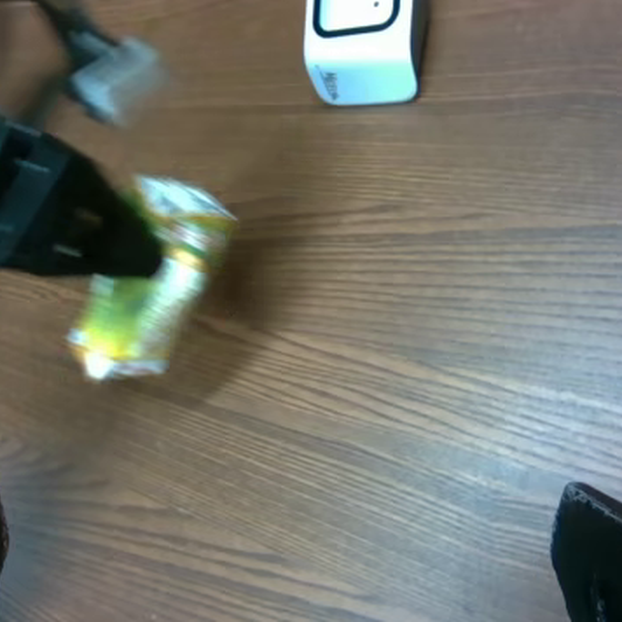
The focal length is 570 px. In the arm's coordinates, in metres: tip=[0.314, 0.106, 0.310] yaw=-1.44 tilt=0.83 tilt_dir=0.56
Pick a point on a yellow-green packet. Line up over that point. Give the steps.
Yellow-green packet: at (138, 308)
Where the gripper would land: (474, 492)
Error right in the picture ≈ -0.177 m
Error up in the picture ≈ 0.108 m
Picture right, in the arm's axes = (cos(yaw), sin(yaw)) = (cos(-1.44), sin(-1.44)) = (0.130, -0.991)
Picture up, in the arm's axes = (-sin(yaw), cos(yaw)) = (0.991, 0.130)
Move = error right × picture right + error up × picture up = -0.177 × (0.130, -0.991) + 0.108 × (0.991, 0.130) = (0.084, 0.189) m
Target = tip + move = (0.314, 0.106) + (0.084, 0.189) = (0.398, 0.295) m
Length of the move = √(0.084² + 0.189²) = 0.207 m
Lined up to begin with (within 0.02 m)? 0.207 ≥ 0.02, so no
